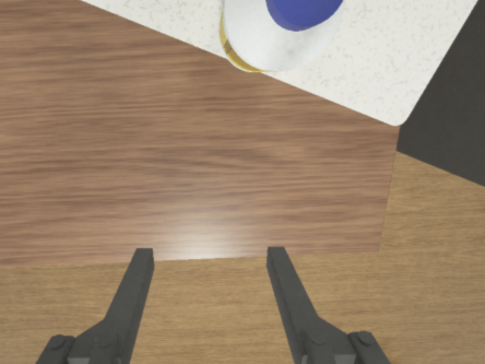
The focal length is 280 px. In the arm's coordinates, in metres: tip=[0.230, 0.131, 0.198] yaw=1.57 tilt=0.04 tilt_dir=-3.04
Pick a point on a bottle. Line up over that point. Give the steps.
Bottle: at (288, 1)
Where the gripper would land: (209, 167)
Gap right in the image ≈ 0.033 m
Gap up in the image ≈ 0.111 m
Image right, in the arm's axes = (cos(yaw), sin(yaw)) = (cos(1.57), sin(1.57)) = (0.001, 1.000)
Image up, in the arm's axes = (-sin(yaw), cos(yaw)) = (-1.000, 0.001)
Move = gap right × image right + gap up × image up = 0.033 × (0.001, 1.000) + 0.111 × (-1.000, 0.001) = (-0.111, 0.033) m
New position = tip + move = (0.230, 0.131) + (-0.111, 0.033) = (0.119, 0.164) m
Length of the move = √((-0.111)² + 0.033²) = 0.116 m
Lined up before the move (within 0.02 m)? 0.116 ≥ 0.02, so no
